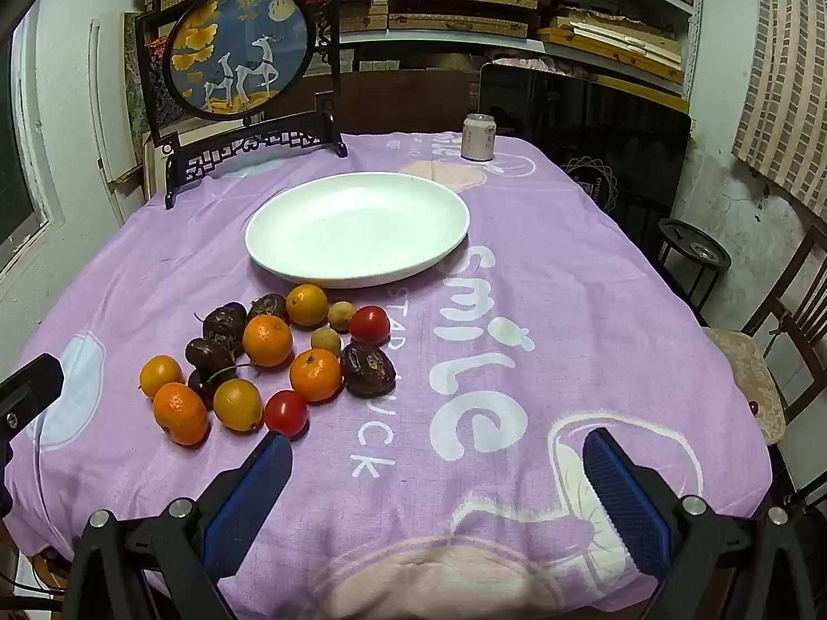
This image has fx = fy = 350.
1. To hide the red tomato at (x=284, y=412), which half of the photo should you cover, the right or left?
Left
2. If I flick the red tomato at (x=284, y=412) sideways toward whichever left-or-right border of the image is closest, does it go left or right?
Left
